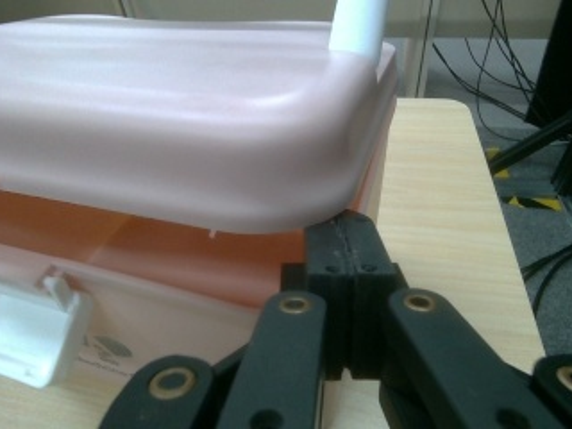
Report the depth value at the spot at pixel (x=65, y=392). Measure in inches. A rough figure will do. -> 9 inches
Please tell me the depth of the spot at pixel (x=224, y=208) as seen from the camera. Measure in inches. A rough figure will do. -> 3 inches
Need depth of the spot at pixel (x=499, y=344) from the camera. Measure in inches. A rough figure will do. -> 9 inches
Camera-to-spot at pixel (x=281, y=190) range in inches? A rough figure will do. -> 3 inches
